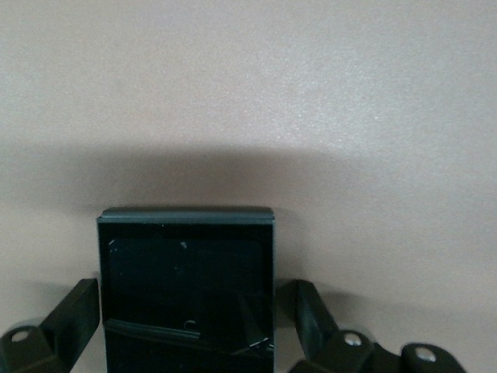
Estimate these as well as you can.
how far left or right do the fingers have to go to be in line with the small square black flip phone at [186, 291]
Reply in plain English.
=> Just about 0.4 centimeters to the left.
